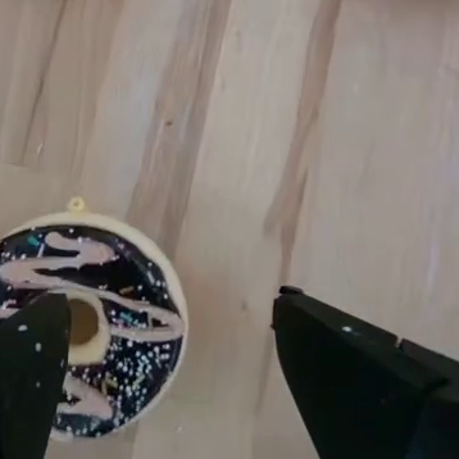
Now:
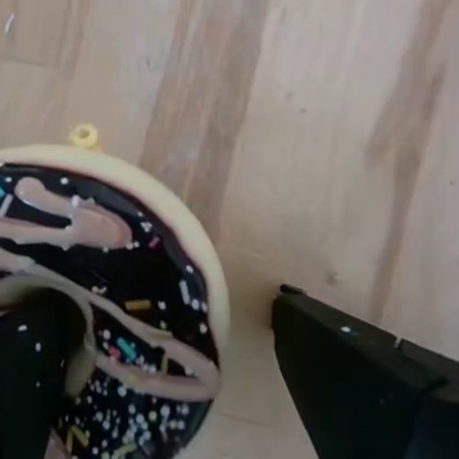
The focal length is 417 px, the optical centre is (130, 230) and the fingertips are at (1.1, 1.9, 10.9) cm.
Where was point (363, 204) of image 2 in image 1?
[262, 260]
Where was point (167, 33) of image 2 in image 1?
[138, 156]
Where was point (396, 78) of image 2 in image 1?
[279, 182]
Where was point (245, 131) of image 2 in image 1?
[188, 216]
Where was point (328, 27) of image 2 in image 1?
[237, 152]
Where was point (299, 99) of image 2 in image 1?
[221, 194]
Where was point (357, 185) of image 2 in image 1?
[258, 247]
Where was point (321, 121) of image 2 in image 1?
[235, 207]
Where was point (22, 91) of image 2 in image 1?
[48, 189]
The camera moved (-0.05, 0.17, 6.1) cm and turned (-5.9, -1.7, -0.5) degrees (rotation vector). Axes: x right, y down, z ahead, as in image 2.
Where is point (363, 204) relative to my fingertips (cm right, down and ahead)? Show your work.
In image 1: (262, 260)
Lens distortion: small
Corrected for the turn = (262, 260) rotated by (5.9, 1.7, 0.5) degrees = (275, 218)
Disparity in x = 275 - 363 = -88 px
Pixels from centre = 275 - 130 = 145 px
Depth = (focal length * move right - pixels from centre * move ahead) / disparity = (417 * (-0.05) - 145 * 6.1) / (-88) = (-20.85 - 884.5) / (-88) = -905.35 / (-88) = 10.3 cm
Right of the camera = (x - centre x) * depth / focal length = (363 - 130) * 10.3 / 417 = 5.8 cm
Down from the camera = (y - centre y) * depth / focal length = (204 - 230) * 10.3 / 417 = -0.6 cm
Offset = (right, down, depth) - fingertips = (5.8, -0.6, 10.3) - (1.1, 1.9, 10.9) = (4.7, -2.5, -0.6) cm
Between the fingers? no
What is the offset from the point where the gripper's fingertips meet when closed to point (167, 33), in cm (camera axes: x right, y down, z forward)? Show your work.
In image 1: (138, 156)
Lens distortion: small
Corrected for the turn = (138, 156) rotated by (5.9, 1.7, 0.5) degrees = (152, 111)
Disparity in y = 111 - 33 = 78 px
Pixels from centre = 111 - 230 = -119 px
Depth = (focal length * move down - pixels from centre * move ahead) / disparity = (417 * 0.17 - (-119) * 6.1) / 78 = (70.89 - (-725.9)) / 78 = 796.79 / 78 = 10.2 cm
Right of the camera = (x - centre x) * depth / focal length = (167 - 130) * 10.2 / 417 = 0.9 cm
Down from the camera = (y - centre y) * depth / focal length = (33 - 230) * 10.2 / 417 = -4.8 cm
Offset = (right, down, depth) - fingertips = (0.9, -4.8, 10.2) - (1.1, 1.9, 10.9) = (-0.2, -6.7, -0.7) cm
Between the fingers? no
